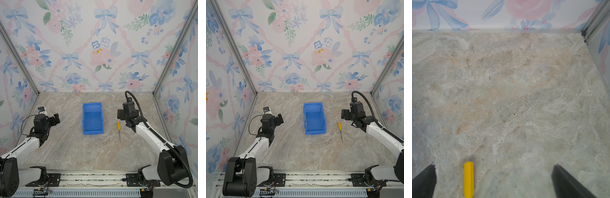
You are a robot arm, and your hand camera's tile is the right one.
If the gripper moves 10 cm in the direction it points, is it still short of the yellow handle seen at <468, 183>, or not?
Nope
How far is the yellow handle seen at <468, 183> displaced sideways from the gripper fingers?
Left: 1.8 in
